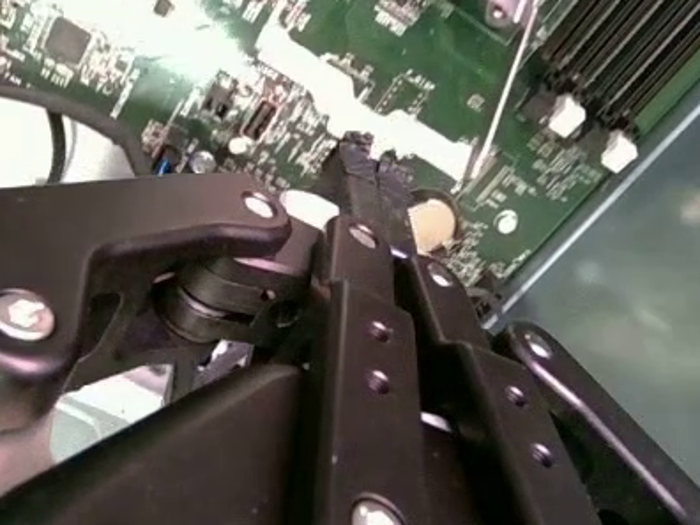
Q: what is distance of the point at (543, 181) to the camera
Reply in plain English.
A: About 229 millimetres from the camera.
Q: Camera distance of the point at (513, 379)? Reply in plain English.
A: That's 101 millimetres.
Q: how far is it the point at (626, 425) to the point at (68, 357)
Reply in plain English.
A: Around 84 millimetres.
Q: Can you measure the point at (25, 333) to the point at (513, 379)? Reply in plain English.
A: Roughly 65 millimetres.
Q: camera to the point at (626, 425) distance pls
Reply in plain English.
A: Depth: 111 millimetres.
